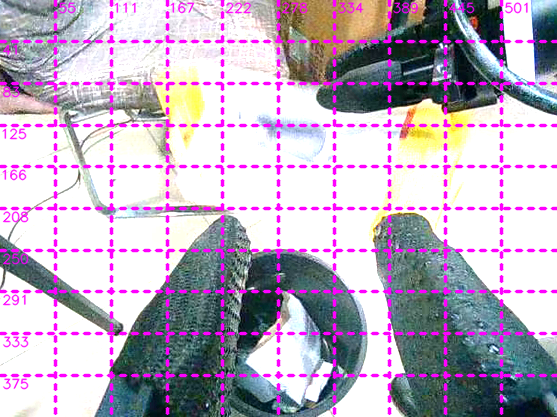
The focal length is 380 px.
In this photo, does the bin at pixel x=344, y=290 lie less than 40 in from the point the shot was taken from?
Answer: yes
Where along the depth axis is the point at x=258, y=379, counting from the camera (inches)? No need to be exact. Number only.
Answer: 25
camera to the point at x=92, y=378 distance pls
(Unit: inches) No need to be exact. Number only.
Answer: 30
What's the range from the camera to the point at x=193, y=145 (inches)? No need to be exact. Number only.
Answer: 11
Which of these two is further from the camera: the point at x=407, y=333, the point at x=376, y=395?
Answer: point at x=376, y=395
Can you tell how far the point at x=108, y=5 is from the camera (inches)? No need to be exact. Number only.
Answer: 29
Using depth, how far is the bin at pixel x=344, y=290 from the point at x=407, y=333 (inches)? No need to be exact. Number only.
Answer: 21
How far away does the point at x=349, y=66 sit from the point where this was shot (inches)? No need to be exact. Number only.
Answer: 9
